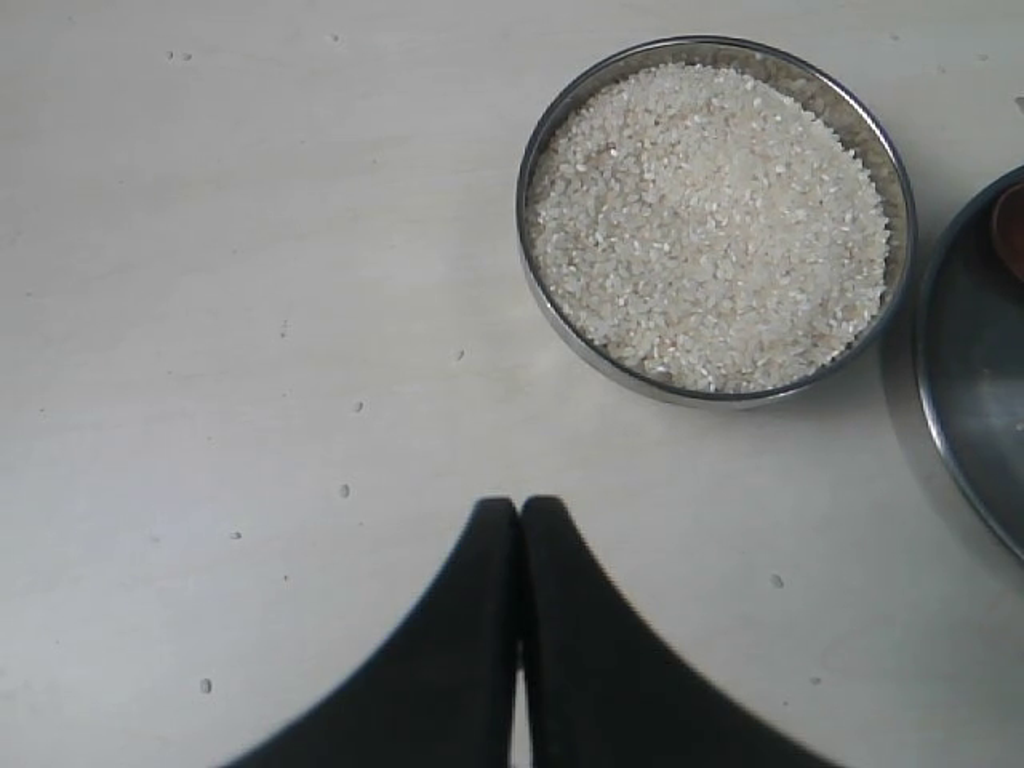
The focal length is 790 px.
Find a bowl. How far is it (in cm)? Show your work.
Position in the image: (791, 76)
Endpoints: (517, 222), (916, 222)
Apparent size = 916 − 517 = 399 px
Actual size ≈ 13.8 cm
Depth = focal length × actual size / apparent size = 790 × 13.8 / 399 = 27.3 cm
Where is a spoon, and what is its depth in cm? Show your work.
Position in the image: (1008, 215)
Endpoints: (1007, 189), (1007, 266)
Apparent size = 266 − 189 = 77 px
Actual size ≈ 3.2 cm
Depth = focal length × actual size / apparent size = 790 × 3.2 / 77 = 32.8 cm
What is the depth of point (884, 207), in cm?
28.4
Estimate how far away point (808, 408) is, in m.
0.321
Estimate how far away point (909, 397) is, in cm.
32.1
